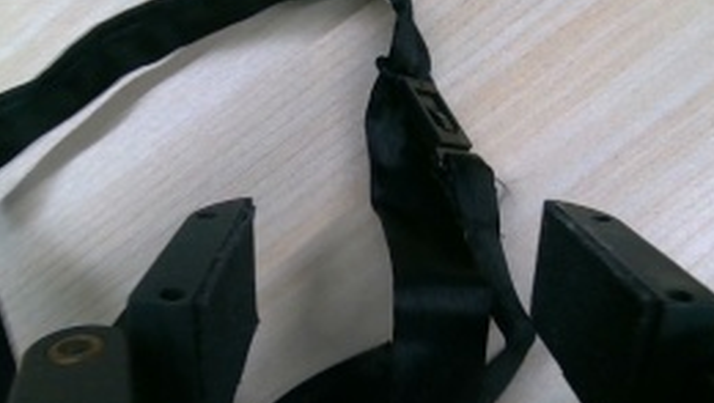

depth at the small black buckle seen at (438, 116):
11.2 cm
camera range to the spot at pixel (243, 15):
12.7 cm
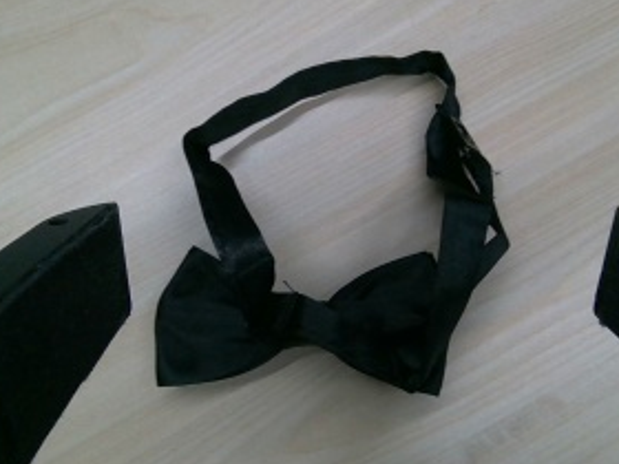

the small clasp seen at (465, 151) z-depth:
16.8 cm
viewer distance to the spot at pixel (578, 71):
18.9 cm
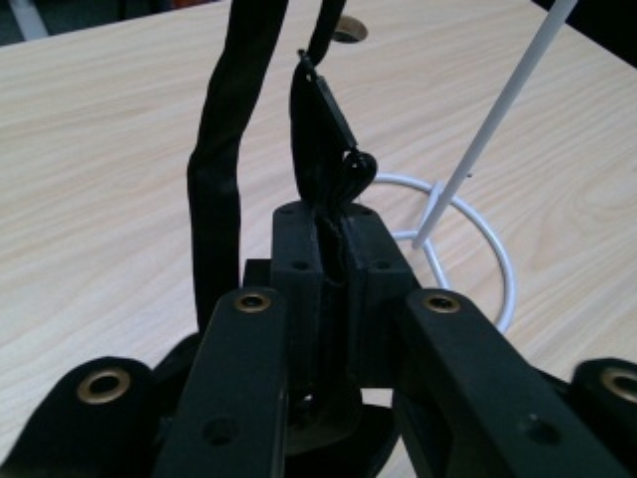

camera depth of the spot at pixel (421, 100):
36.7 cm
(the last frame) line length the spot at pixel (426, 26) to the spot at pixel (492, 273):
28.4 cm
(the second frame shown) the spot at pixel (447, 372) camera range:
17.1 cm
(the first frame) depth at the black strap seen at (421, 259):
8.7 cm
